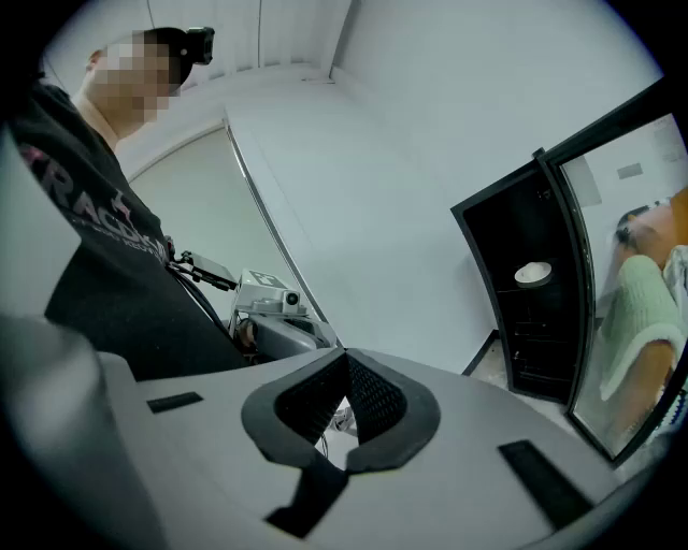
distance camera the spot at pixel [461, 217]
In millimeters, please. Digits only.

481

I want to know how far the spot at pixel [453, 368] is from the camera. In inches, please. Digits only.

29.8

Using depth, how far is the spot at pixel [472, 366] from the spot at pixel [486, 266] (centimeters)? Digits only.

73.3

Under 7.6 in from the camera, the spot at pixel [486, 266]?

no

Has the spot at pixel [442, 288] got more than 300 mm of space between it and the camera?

yes

